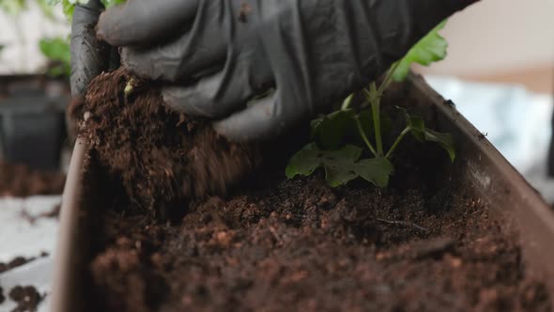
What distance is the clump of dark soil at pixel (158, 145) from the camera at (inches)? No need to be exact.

approx. 17 inches

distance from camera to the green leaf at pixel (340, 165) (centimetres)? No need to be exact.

approx. 44 centimetres

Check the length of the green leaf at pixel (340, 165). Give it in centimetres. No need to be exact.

approx. 6 centimetres

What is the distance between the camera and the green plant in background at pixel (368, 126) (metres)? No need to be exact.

approx. 0.48 metres

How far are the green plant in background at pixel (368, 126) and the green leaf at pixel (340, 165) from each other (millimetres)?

approx. 47 millimetres

